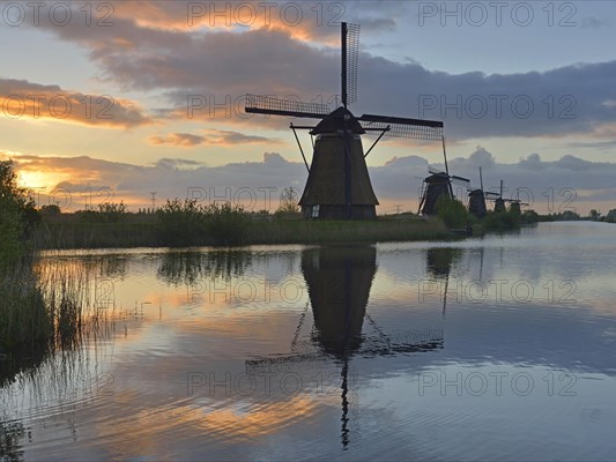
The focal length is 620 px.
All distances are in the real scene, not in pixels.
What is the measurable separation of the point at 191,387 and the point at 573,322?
10190 mm

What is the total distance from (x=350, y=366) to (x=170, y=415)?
373cm

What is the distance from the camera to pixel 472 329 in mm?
14344

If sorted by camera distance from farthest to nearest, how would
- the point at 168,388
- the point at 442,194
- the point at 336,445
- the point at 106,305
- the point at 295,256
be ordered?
the point at 442,194 > the point at 295,256 > the point at 106,305 > the point at 168,388 > the point at 336,445

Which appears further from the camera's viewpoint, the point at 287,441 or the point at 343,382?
the point at 343,382

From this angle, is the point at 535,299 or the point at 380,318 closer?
the point at 380,318

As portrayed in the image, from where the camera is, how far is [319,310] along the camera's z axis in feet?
56.8

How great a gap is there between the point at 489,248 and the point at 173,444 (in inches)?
1508

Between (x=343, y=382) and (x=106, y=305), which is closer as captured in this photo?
(x=343, y=382)

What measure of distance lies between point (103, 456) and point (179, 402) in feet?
6.61

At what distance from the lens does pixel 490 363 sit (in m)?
11.3

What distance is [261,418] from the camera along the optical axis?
8024 millimetres

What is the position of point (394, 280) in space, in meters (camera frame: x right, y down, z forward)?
(3.34, 1.89, 23.82)

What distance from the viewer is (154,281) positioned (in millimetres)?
23072

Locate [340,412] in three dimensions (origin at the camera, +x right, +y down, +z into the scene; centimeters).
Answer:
(43, 245, 829)

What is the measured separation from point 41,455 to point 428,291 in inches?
617

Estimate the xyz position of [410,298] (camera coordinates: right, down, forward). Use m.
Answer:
(3.20, 2.10, 19.23)

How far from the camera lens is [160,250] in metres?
38.2

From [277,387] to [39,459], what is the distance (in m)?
3.75

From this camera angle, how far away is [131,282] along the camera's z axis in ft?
74.2

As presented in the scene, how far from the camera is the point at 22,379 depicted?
391 inches

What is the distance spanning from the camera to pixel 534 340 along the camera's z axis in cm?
1326

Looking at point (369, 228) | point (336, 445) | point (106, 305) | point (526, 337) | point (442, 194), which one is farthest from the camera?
point (442, 194)
